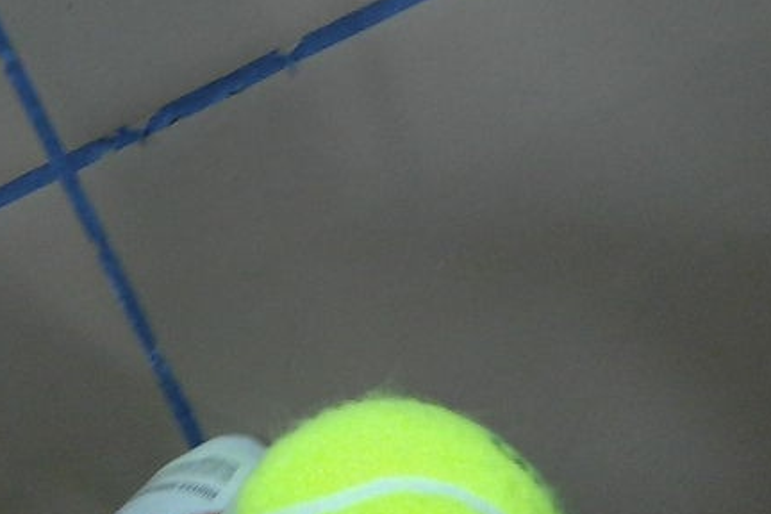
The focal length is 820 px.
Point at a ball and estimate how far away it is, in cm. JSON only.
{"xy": [388, 489], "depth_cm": 12.8}
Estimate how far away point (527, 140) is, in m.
0.375
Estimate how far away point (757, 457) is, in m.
0.371
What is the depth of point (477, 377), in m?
0.389
